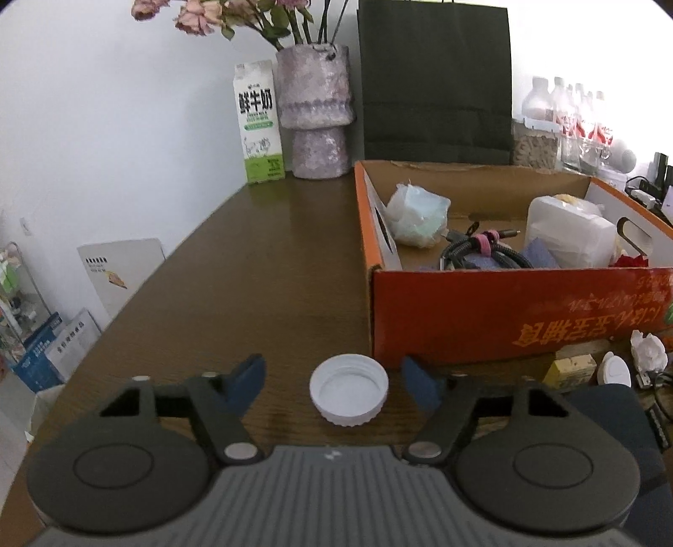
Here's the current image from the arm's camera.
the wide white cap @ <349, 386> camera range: 15.8 cm.
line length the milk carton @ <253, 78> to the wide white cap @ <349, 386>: 52.4 cm.
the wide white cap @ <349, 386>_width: 4.0 cm.
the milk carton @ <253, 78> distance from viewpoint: 45.2 cm.
